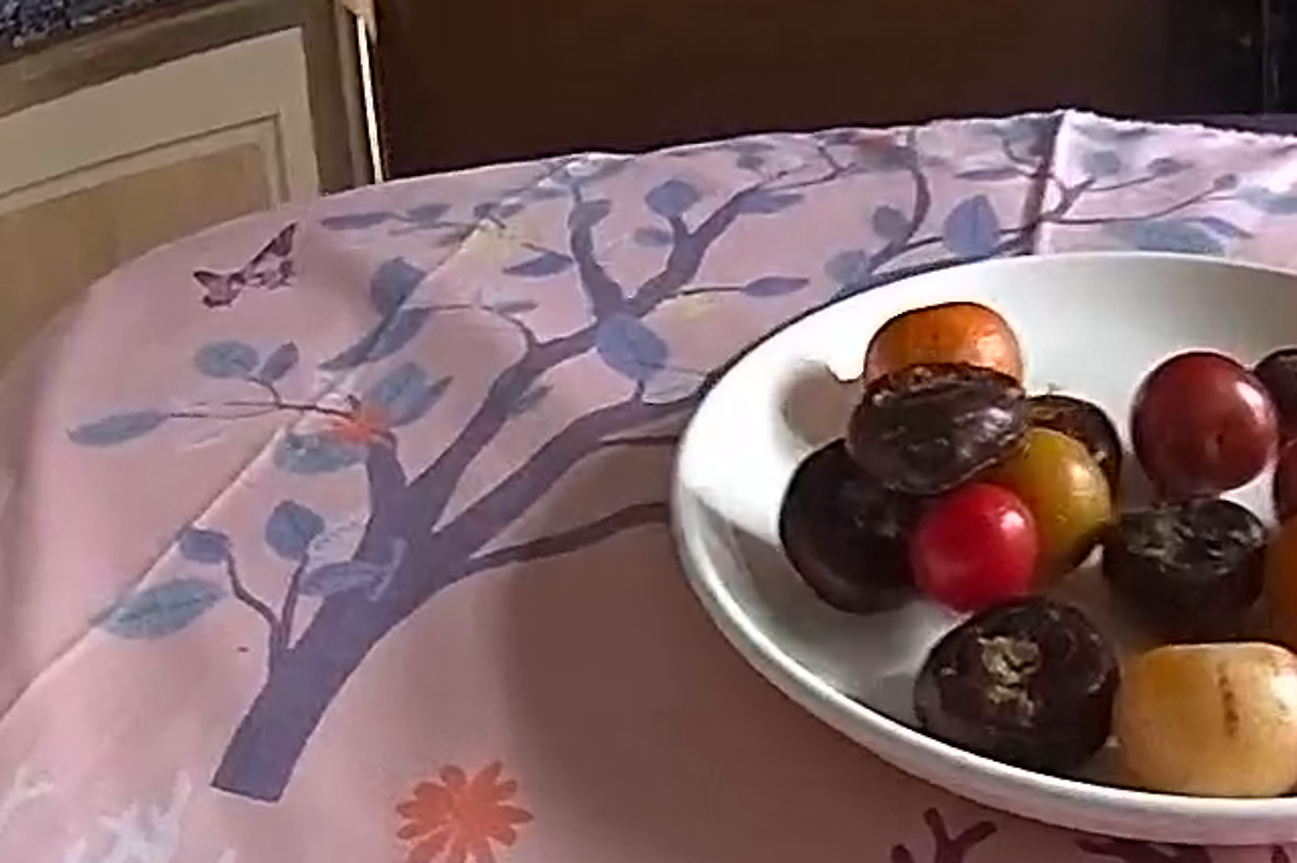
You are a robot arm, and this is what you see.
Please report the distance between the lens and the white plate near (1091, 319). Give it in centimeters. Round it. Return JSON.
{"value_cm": 40}
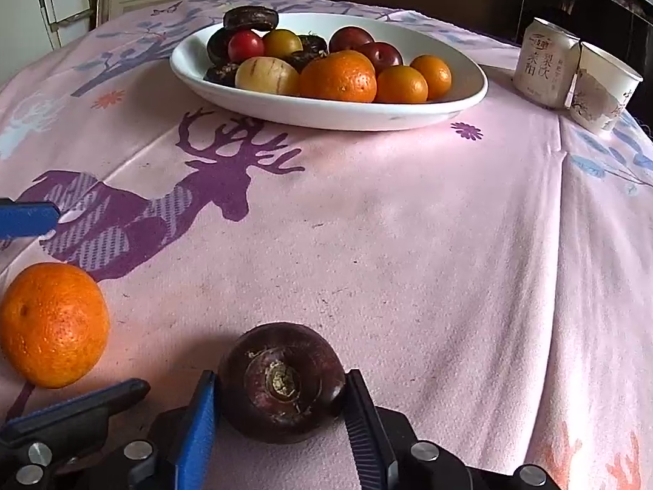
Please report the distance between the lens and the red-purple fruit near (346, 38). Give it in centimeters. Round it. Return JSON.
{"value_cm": 26}
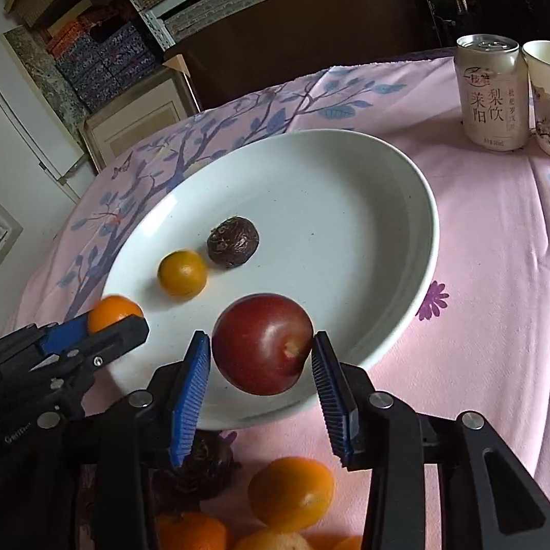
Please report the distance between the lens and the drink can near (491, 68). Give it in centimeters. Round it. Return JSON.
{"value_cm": 15}
